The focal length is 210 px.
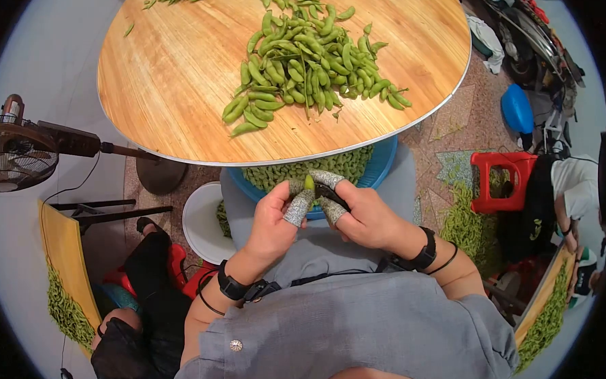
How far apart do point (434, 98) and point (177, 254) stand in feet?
4.30

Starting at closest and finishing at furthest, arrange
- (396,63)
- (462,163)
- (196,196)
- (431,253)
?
(431,253)
(396,63)
(196,196)
(462,163)

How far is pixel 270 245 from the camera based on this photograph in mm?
248

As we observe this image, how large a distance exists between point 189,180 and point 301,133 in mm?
992

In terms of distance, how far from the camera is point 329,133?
0.984 feet

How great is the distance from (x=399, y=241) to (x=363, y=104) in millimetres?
208

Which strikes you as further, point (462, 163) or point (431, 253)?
point (462, 163)

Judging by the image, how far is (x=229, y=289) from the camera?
0.26m

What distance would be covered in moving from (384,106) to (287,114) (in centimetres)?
15.6

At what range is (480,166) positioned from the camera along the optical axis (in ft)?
3.11

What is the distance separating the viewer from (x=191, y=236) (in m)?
0.72

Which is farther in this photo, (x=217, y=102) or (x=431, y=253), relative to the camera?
(x=217, y=102)

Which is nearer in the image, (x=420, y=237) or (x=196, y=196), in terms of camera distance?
(x=420, y=237)

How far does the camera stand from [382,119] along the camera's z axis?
0.30 m

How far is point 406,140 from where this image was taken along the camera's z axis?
1.04 metres

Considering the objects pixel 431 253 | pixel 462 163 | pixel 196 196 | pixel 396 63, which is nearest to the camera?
pixel 431 253

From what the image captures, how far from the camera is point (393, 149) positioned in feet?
1.44

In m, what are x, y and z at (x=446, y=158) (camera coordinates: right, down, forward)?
(0.872, -0.175, 1.035)

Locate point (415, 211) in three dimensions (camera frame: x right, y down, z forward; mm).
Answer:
(646, 132, 1067)

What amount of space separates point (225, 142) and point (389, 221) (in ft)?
0.84

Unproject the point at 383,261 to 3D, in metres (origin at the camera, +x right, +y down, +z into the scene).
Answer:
(0.129, 0.116, 0.302)

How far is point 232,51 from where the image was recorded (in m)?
0.30

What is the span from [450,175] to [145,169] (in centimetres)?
188.7
